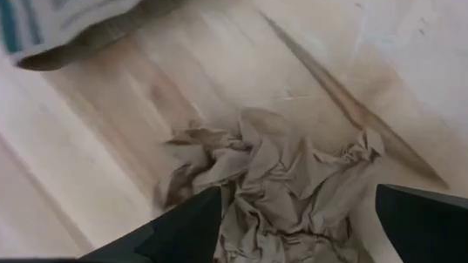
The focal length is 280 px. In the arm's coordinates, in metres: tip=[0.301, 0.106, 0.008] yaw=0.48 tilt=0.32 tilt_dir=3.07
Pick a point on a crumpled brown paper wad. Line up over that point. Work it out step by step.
Crumpled brown paper wad: pixel (283, 198)
Where the gripper would land: (299, 194)
Gap right in the image ≈ -0.006 m
Gap up in the image ≈ -0.003 m
Image right, in the arm's axes = (cos(yaw), sin(yaw)) = (cos(0.48), sin(0.48)) = (0.887, 0.462)
Image up, in the arm's axes = (-sin(yaw), cos(yaw)) = (-0.462, 0.887)
Move = gap right * image right + gap up * image up = -0.006 * (0.887, 0.462) + (-0.003) * (-0.462, 0.887) = (-0.004, -0.005) m
New position = tip + move = (0.301, 0.106) + (-0.004, -0.005) = (0.297, 0.101) m
Length of the move = sqrt((-0.004)^2 + (-0.005)^2) = 0.006 m
Already lined up (within 0.02 m)? 0.006 < 0.02, so yes
